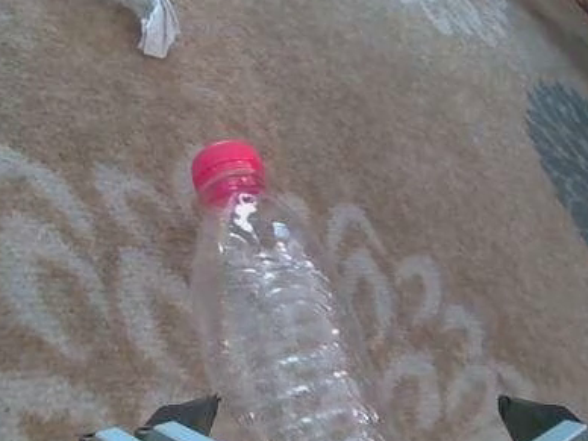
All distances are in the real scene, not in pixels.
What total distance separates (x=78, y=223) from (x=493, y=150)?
403 mm

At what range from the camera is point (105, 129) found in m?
0.299

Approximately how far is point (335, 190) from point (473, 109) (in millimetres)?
258

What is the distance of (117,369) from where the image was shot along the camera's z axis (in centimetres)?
23.2

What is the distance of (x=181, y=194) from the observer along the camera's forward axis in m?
0.303

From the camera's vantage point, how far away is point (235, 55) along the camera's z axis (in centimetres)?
39.7

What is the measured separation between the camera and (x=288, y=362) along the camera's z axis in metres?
0.223

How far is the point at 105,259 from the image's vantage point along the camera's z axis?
25.7 cm

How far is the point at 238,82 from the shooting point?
382 mm

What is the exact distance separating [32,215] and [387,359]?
189mm

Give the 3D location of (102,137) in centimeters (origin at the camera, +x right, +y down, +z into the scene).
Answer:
(-9.2, -4.0, 29.5)

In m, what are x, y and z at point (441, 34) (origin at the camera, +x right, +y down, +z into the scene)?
(0.157, -0.195, 0.632)

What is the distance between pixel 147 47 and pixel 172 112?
43 millimetres

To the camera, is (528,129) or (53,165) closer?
(53,165)

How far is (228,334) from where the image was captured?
9.44 inches

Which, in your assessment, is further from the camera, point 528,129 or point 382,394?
point 528,129

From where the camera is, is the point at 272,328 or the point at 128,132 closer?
the point at 272,328

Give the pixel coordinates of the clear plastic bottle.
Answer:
[270,335]
